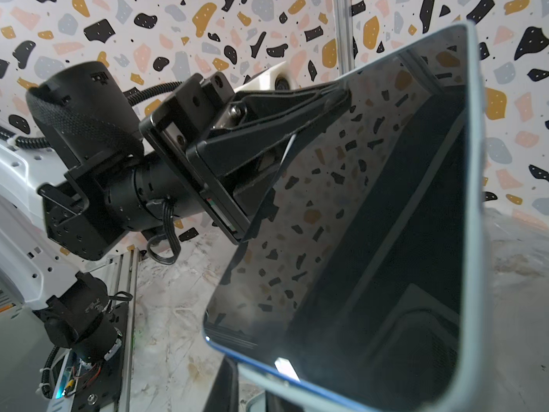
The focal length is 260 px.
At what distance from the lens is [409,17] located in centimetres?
59.4

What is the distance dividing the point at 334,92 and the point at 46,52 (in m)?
0.680

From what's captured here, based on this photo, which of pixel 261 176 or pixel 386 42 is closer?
pixel 261 176

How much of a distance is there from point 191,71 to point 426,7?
518 millimetres

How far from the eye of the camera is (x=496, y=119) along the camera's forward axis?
51.8 centimetres

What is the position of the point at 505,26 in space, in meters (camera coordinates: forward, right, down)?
(0.465, 0.372, -0.272)

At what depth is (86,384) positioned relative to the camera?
14.86 inches

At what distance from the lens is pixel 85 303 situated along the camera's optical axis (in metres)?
0.373

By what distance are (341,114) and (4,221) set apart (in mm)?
421

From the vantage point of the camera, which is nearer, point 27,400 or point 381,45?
point 27,400

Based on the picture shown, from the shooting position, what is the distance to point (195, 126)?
15.7 centimetres

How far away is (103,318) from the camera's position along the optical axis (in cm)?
41.4

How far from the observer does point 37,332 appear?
50.6 cm

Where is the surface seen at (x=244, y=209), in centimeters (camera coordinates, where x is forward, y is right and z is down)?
(16.0, -1.9, 0.2)

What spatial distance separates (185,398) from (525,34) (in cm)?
72.5

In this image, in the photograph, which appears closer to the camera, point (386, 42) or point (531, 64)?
point (531, 64)

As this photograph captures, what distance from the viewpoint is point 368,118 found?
12.0cm

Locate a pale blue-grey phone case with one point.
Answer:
(474,176)
